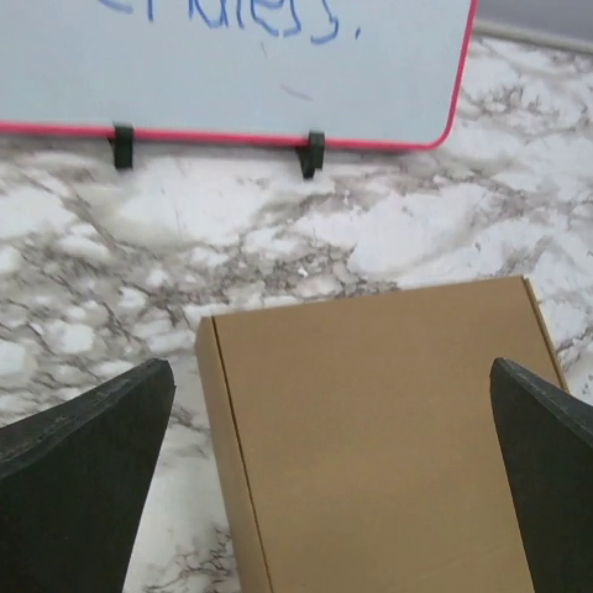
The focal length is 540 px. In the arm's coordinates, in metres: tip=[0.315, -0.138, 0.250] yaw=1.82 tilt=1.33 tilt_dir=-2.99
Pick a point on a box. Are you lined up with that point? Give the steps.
Box: at (345, 382)
Going straight down, the gripper lands at: (205, 477)
Error right in the picture ≈ 0.073 m
Error up in the picture ≈ 0.055 m
Picture right, in the arm's axes = (cos(yaw), sin(yaw)) = (cos(1.82), sin(1.82)) = (-0.247, 0.969)
Picture up, in the arm's axes = (-sin(yaw), cos(yaw)) = (-0.969, -0.247)
Move = error right × picture right + error up × picture up = 0.073 × (-0.247, 0.969) + 0.055 × (-0.969, -0.247) = (-0.071, 0.057) m
New position = tip + move = (0.315, -0.138) + (-0.071, 0.057) = (0.244, -0.081) m
Distance to move = √((-0.071)² + 0.057²) = 0.091 m
Lined up (within 0.02 m)? 0.091 ≥ 0.02, so no
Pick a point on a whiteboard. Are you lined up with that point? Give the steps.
Whiteboard: at (240, 71)
Going straight down, the gripper lands at: (205, 477)
Error right in the picture ≈ -0.017 m, after correcting for the viewing angle (in raw pixels, the point is right of the landing spot)
Error up in the picture ≈ 0.286 m
Picture right, in the arm's axes = (cos(yaw), sin(yaw)) = (cos(1.82), sin(1.82)) = (-0.247, 0.969)
Picture up, in the arm's axes = (-sin(yaw), cos(yaw)) = (-0.969, -0.247)
Move = error right × picture right + error up × picture up = -0.017 × (-0.247, 0.969) + 0.286 × (-0.969, -0.247) = (-0.273, -0.087) m
New position = tip + move = (0.315, -0.138) + (-0.273, -0.087) = (0.042, -0.225) m
Distance to move = √((-0.273)² + (-0.087)²) = 0.287 m
Lined up (within 0.02 m)? 0.287 ≥ 0.02, so no
